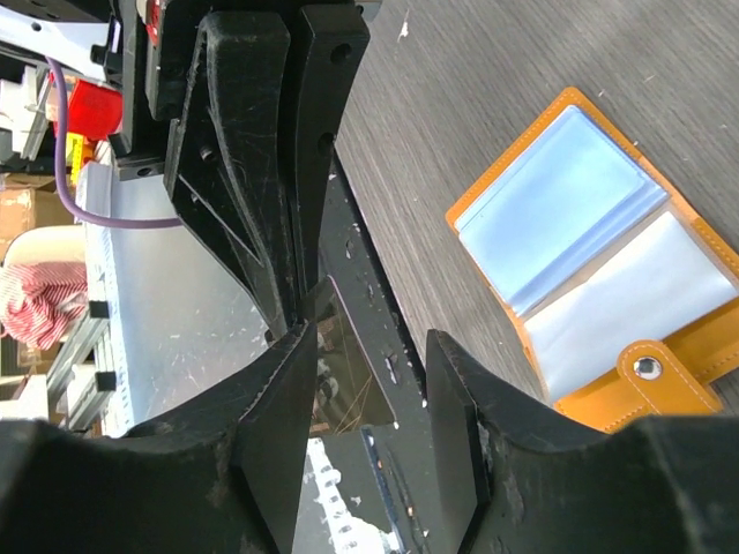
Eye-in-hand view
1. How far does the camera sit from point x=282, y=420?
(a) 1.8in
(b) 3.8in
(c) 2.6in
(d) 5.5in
b
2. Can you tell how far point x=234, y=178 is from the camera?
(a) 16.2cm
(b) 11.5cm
a
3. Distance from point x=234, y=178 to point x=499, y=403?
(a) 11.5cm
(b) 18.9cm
a
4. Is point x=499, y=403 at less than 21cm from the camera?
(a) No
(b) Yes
b
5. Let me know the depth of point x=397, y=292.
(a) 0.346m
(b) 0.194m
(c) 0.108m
a
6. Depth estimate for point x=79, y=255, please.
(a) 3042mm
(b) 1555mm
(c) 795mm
b
